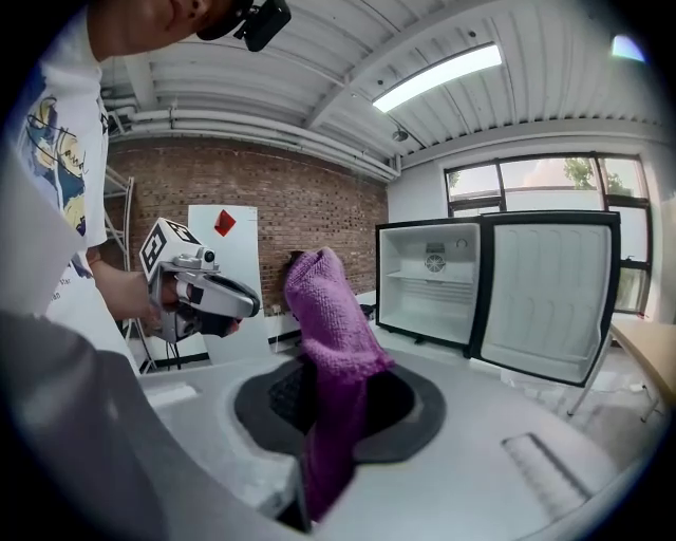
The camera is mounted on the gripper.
Find the distance between pixel (279, 142) and the camera. In feet, please.
around 5.0 ft
Between pixel (308, 237) and pixel (255, 222), which is at greater depth?
pixel (308, 237)
How far does pixel (308, 237) sit from pixel (360, 161) in feet?
around 4.6 ft
Estimate the extra distance from the camera to pixel (360, 161) compared with pixel (321, 150). In feet, please.
around 1.0 ft
the depth at pixel (357, 138) in feet?
around 6.6 ft
What is the depth value of pixel (358, 149) in feet?
around 7.1 ft
need distance pixel (255, 222) to pixel (358, 149)
In feet, please.
around 6.8 ft
